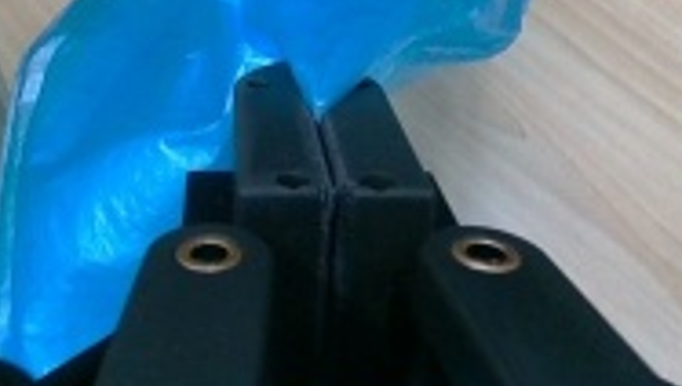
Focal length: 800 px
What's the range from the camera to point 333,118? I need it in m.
It's about 0.101 m away.
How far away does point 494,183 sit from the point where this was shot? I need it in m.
Close to 0.325 m.
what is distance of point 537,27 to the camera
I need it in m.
Point 537,27 sits about 0.360 m away.
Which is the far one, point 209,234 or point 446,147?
It's point 446,147.
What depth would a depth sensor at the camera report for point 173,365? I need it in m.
Looks like 0.059 m.
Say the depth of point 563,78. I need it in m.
0.348 m or so.
